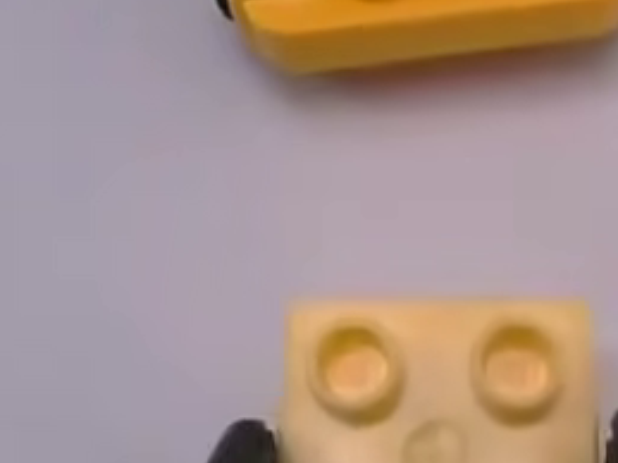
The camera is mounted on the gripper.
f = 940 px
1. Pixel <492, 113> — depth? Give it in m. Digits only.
0.13
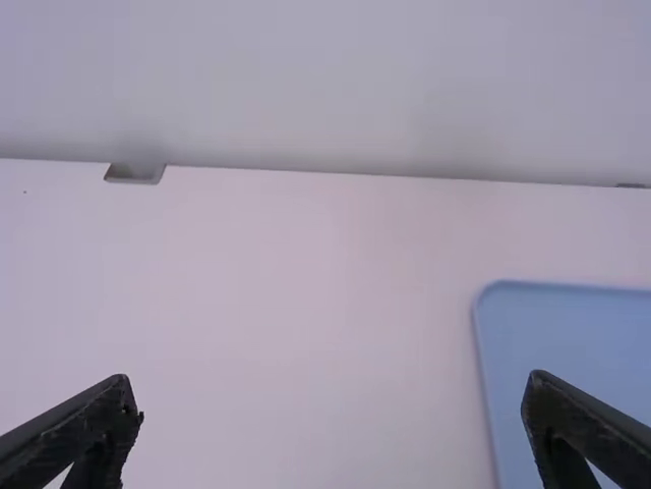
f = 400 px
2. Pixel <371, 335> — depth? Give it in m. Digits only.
0.34
